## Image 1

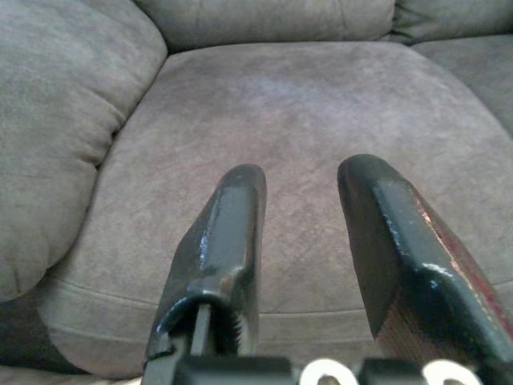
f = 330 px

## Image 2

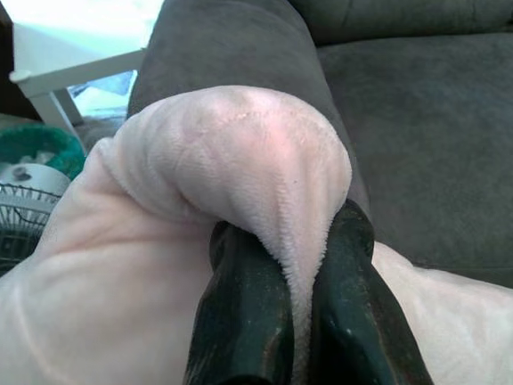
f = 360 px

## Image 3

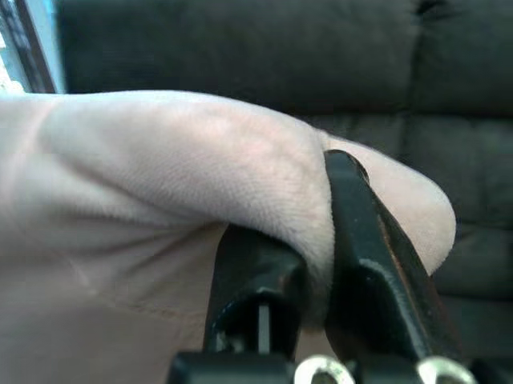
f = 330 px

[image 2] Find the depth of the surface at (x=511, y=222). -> 44.7cm
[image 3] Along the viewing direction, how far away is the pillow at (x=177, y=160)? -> 6.2cm
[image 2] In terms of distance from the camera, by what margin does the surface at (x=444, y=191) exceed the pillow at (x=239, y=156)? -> 39.6cm
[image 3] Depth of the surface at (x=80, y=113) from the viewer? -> 8.9cm
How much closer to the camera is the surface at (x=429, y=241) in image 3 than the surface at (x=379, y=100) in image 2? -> 48.3cm
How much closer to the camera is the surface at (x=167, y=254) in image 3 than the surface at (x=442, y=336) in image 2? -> 5.9cm
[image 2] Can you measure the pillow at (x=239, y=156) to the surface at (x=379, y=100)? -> 55.6cm
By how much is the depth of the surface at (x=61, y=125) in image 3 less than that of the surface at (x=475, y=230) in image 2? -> 35.2cm
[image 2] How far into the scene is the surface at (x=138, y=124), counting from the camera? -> 10.4cm
